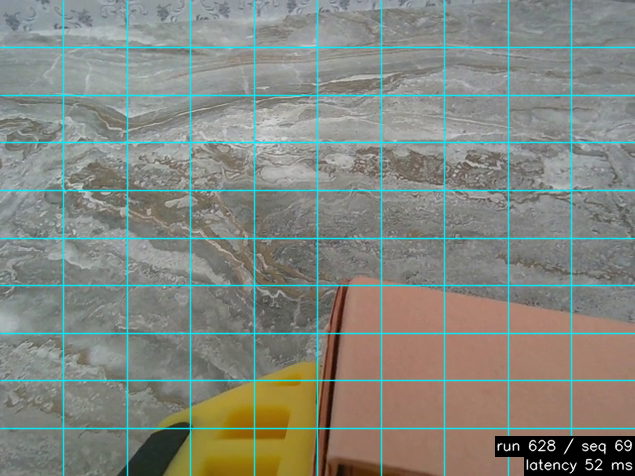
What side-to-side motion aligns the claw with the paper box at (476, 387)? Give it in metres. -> right by 0.02 metres
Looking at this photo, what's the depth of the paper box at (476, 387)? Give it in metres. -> 0.06 metres
